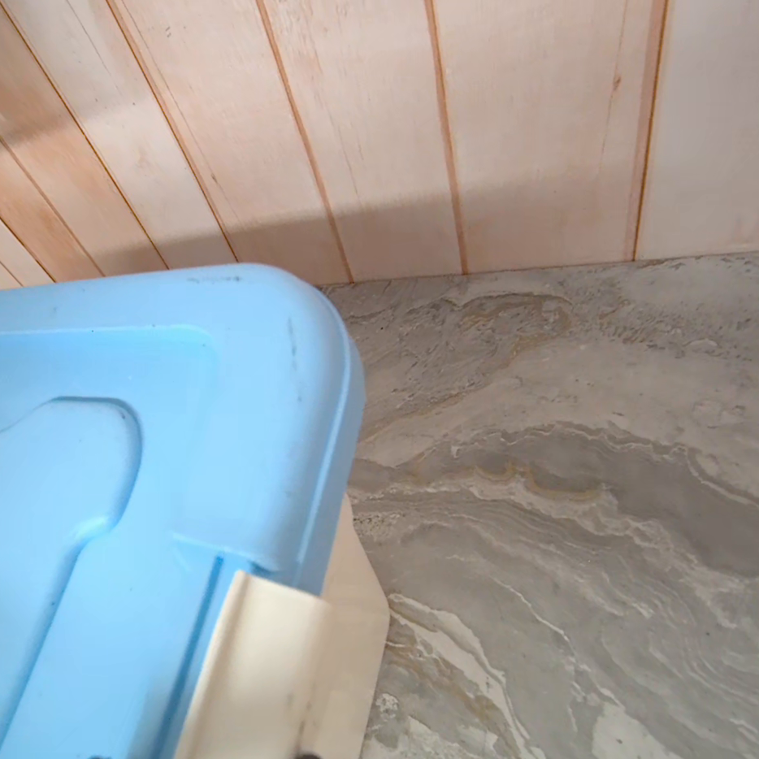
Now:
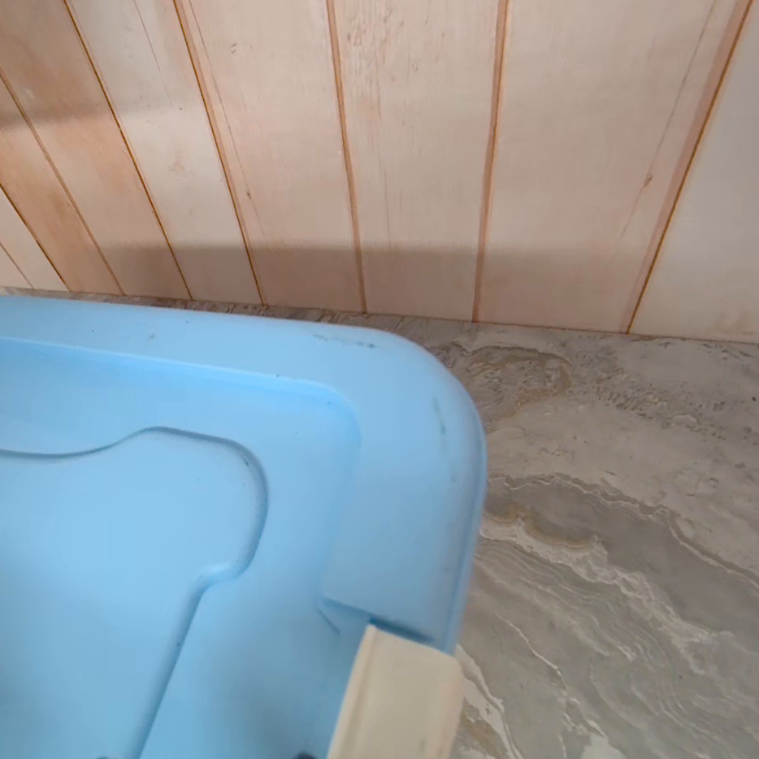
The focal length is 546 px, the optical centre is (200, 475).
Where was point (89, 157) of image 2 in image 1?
[64, 168]
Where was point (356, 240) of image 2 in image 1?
[326, 206]
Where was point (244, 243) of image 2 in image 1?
[220, 228]
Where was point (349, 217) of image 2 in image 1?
[314, 183]
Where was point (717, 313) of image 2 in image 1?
[731, 220]
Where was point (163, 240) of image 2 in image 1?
[146, 239]
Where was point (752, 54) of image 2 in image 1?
out of view
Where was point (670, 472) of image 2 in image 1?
[688, 405]
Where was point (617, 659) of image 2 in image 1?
[631, 618]
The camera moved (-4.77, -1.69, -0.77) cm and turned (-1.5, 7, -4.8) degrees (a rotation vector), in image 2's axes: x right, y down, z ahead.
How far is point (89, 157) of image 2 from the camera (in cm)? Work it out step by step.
Same point in image 1: (64, 168)
Lens distortion: small, but non-square pixels can throw off triangulation
Estimated depth: about 36.9 cm
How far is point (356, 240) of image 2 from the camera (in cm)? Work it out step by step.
Same point in image 1: (326, 206)
Lens distortion: small, but non-square pixels can throw off triangulation
Estimated depth: about 33.2 cm
